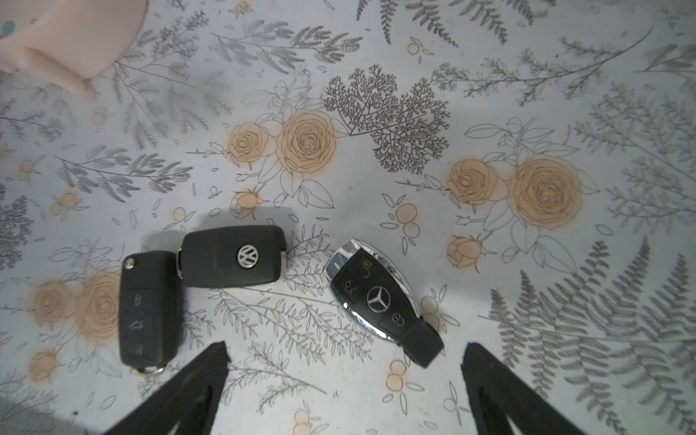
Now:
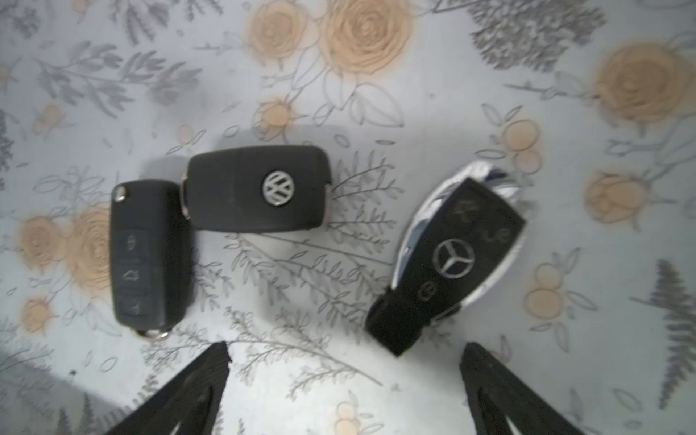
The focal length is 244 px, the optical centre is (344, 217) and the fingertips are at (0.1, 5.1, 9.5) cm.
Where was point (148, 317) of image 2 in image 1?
[148, 357]
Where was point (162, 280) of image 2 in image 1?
[161, 326]
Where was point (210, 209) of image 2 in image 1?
[199, 272]
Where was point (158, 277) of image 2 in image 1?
[158, 325]
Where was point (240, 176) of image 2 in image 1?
[221, 248]
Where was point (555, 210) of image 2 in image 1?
[431, 260]
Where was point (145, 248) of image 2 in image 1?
[148, 303]
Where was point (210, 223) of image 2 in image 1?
[198, 282]
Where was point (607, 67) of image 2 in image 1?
[451, 172]
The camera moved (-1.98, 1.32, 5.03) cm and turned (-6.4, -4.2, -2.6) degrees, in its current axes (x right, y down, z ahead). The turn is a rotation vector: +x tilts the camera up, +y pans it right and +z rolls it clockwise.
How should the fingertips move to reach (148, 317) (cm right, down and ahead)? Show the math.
Same point in image 1: (148, 357)
Lens distortion: small
Corrected for the turn = (148, 357) rotated by (6.4, 4.2, 2.6) degrees = (180, 309)
Shift in x = 180 - 148 = 32 px
Pixels from centre = 180 - 344 = -164 px
Depth = (focal length * move right - pixels from centre * move ahead) / shift = (244 * (-1.98) - (-164) * 5.03) / 32 = (-483.12 - (-824.92)) / 32 = 341.8 / 32 = 10.7 cm
Right of the camera ~ -8.6 cm
Down from the camera ~ 4.1 cm
Offset = (right, down, depth) - fingertips = (-8.6, 4.1, 10.7) - (0.1, 5.1, 9.5) = (-8.7, -1.0, 1.2) cm
Between the fingers? no
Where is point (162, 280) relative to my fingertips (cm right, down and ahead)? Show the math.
Same point in image 1: (161, 326)
Lens distortion: small
Corrected for the turn = (161, 326) rotated by (6.4, 4.2, 2.6) degrees = (190, 283)
Shift in x = 190 - 162 = 28 px
Pixels from centre = 190 - 344 = -154 px
Depth = (focal length * move right - pixels from centre * move ahead) / shift = (244 * (-1.98) - (-154) * 5.03) / 28 = (-483.12 - (-774.62)) / 28 = 291.5 / 28 = 10.4 cm
Right of the camera ~ -7.7 cm
Down from the camera ~ 2.5 cm
Offset = (right, down, depth) - fingertips = (-7.7, 2.5, 10.4) - (0.1, 5.1, 9.5) = (-7.8, -2.6, 0.9) cm
Between the fingers? no
